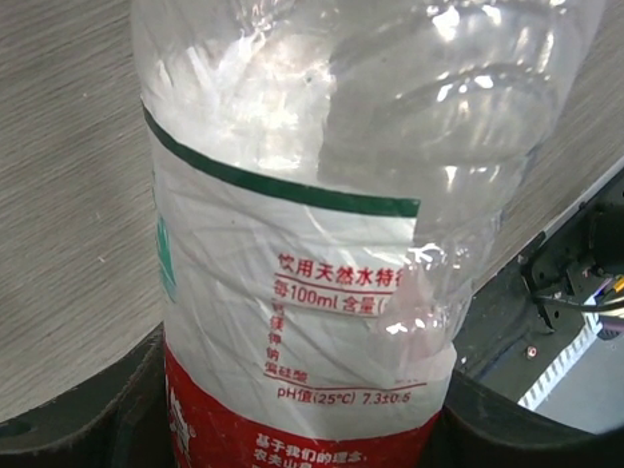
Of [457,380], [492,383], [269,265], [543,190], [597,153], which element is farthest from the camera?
[597,153]

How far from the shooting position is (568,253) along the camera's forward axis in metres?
0.46

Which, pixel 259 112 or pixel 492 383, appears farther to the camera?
pixel 492 383

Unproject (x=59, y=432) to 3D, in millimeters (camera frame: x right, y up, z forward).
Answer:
(-34, -26, 67)

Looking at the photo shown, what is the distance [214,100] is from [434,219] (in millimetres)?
30

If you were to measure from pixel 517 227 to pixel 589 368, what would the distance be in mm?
168

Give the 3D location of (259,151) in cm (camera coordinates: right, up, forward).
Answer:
(-0.6, 0.9, 6.1)

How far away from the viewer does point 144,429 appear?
0.273 feet

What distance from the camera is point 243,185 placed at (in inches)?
2.43

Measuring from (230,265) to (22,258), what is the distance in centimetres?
23.2

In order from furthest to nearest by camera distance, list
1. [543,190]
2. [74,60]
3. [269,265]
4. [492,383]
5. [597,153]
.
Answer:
[597,153], [543,190], [492,383], [74,60], [269,265]

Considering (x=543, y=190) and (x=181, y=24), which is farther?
(x=543, y=190)

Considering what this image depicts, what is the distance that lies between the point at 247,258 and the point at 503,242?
16.02 inches

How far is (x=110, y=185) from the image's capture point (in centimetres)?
27.6

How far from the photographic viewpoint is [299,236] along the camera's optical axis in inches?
2.35

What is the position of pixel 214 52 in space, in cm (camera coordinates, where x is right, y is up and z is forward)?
(-1.2, 2.2, 6.5)

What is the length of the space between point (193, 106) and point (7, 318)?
23.6 cm

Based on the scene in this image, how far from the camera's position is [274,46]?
0.06m

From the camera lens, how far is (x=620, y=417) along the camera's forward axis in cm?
52.3

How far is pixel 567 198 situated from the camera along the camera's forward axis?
0.48m

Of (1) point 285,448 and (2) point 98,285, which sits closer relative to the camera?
(1) point 285,448

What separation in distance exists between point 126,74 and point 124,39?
18 mm

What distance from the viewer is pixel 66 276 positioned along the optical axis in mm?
264
